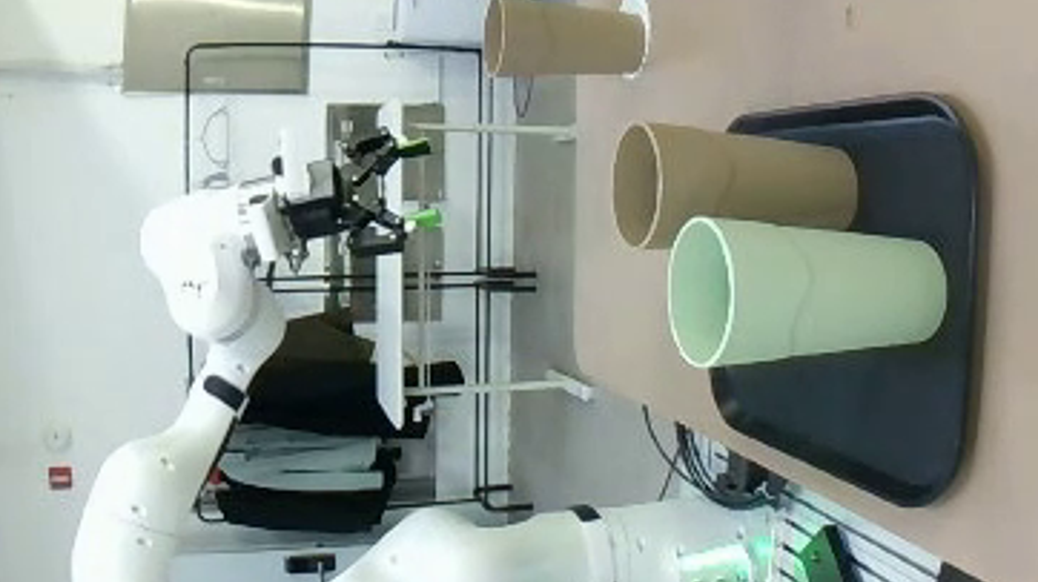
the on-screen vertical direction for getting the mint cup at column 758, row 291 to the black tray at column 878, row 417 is down
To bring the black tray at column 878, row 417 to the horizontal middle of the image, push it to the left.
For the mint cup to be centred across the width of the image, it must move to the left.
